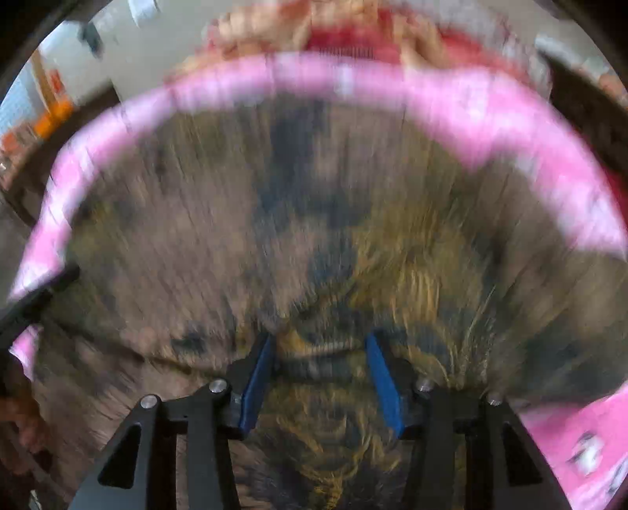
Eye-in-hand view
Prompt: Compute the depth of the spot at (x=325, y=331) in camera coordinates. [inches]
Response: Its depth is about 4 inches.

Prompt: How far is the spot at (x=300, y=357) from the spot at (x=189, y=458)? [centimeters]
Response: It's about 7 centimeters.

